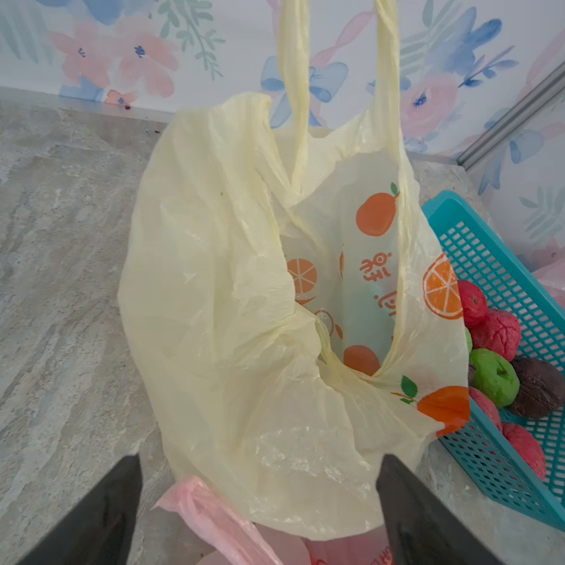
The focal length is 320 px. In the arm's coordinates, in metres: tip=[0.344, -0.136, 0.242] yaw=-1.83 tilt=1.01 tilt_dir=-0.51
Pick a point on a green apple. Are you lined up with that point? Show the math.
Green apple: at (495, 381)
Where the gripper would land if lowered vertically: (169, 468)
Offset right in the picture ≈ 0.373 m
Offset up in the picture ≈ 0.089 m
Picture right, in the arm's axes = (cos(yaw), sin(yaw)) = (cos(-1.83), sin(-1.83)) = (-0.256, -0.967)
Picture up, in the arm's axes = (-sin(yaw), cos(yaw)) = (0.967, -0.256)
Move = offset right · picture right + offset up · picture up = 0.373 · (-0.256, -0.967) + 0.089 · (0.967, -0.256) = (-0.009, -0.383) m
Goal = tip + move = (0.344, -0.136) + (-0.009, -0.383) = (0.335, -0.519) m
Length of the move = √((-0.009)² + (-0.383)²) = 0.383 m
Lined up (within 0.02 m)? 0.383 ≥ 0.02, so no
